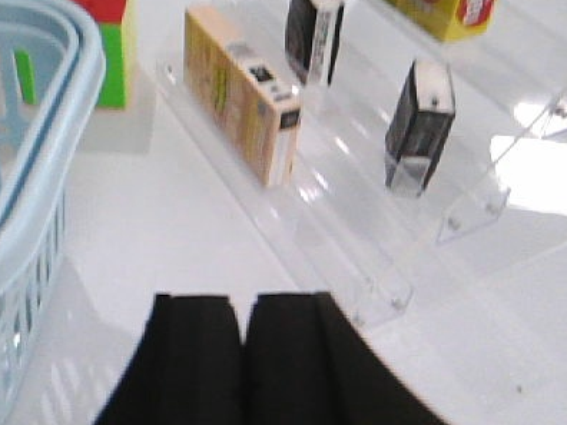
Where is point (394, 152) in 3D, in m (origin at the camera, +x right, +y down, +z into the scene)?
(0.070, -0.038, 0.453)

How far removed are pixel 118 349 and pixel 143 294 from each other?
4.5 cm

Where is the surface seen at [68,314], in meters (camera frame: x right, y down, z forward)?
(-0.141, 0.067, 0.461)

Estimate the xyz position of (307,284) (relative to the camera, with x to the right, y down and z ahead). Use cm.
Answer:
(1.6, 5.0, 50.4)

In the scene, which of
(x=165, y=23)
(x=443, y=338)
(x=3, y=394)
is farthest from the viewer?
(x=165, y=23)

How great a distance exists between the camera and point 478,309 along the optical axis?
510 millimetres

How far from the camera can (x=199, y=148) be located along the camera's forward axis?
58.7 cm

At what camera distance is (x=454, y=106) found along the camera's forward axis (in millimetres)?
416

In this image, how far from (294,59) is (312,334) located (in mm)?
453

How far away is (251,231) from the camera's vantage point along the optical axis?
1.742 feet

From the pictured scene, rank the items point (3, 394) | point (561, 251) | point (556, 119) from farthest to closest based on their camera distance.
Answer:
point (561, 251), point (556, 119), point (3, 394)

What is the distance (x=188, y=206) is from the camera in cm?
54.0

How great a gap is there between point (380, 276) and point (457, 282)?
2.36 inches

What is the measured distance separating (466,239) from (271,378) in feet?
1.57

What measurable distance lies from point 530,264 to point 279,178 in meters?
0.20

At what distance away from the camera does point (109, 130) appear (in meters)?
0.59

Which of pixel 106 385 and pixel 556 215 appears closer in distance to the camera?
pixel 106 385

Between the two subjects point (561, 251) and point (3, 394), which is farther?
point (561, 251)

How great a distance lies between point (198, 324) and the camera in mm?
105

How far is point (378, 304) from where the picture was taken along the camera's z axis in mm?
490

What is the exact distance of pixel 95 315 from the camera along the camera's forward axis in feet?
1.52

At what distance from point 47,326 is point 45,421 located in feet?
0.21

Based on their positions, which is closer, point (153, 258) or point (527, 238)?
point (153, 258)
